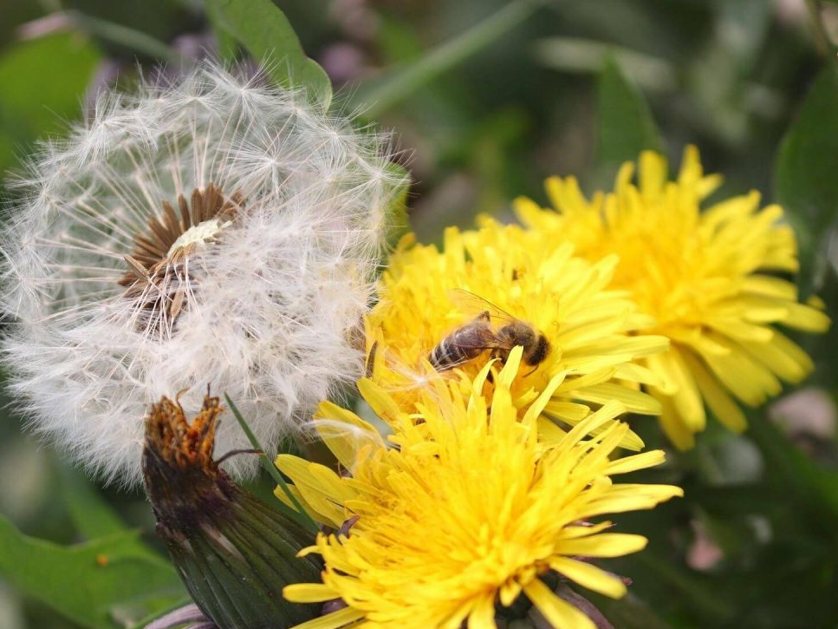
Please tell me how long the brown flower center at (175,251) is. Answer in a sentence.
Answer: The span of the brown flower center at (175,251) along its longest direction is 0.015 m.
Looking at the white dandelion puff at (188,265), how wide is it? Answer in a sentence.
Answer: Edge to edge, the white dandelion puff at (188,265) spans 0.044 m.
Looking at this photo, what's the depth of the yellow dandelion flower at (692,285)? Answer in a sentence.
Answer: Judging by eye, the yellow dandelion flower at (692,285) is 0.168 m from the camera.
